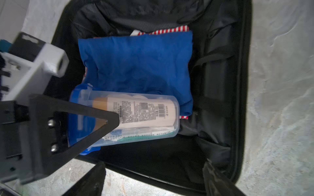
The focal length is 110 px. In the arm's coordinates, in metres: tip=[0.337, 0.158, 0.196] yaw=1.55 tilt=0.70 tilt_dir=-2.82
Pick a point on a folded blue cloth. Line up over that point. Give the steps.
Folded blue cloth: at (135, 62)
Spot straight below the gripper: (169, 142)
Gap right in the picture ≈ -0.064 m
Gap up in the picture ≈ 0.166 m
Picture right, in the arm's axes = (cos(yaw), sin(yaw)) = (cos(1.55), sin(1.55)) = (0.021, 1.000)
Picture up, in the arm's axes = (-sin(yaw), cos(yaw)) = (-1.000, 0.021)
Move = gap right × picture right + gap up × picture up = -0.064 × (0.021, 1.000) + 0.166 × (-1.000, 0.021) = (-0.167, -0.061) m
Target = tip + move = (0.337, 0.158) + (-0.167, -0.061) = (0.170, 0.097) m
Distance to move = √((-0.167)² + (-0.061)²) = 0.178 m
Lined up to begin with (within 0.02 m)? 0.178 ≥ 0.02, so no
